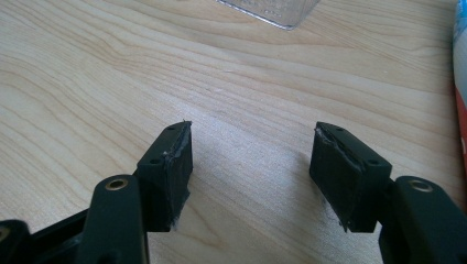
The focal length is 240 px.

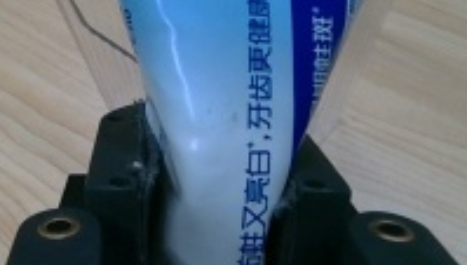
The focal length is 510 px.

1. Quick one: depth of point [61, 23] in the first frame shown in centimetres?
15.7 centimetres
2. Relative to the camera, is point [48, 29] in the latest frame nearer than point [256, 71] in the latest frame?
nope
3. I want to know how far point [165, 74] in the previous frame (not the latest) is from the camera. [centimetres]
13.5 centimetres
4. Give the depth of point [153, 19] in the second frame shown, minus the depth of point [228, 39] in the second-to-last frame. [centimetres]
-7.4 centimetres
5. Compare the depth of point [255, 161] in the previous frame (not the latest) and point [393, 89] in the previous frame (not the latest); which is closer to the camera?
point [255, 161] in the previous frame (not the latest)
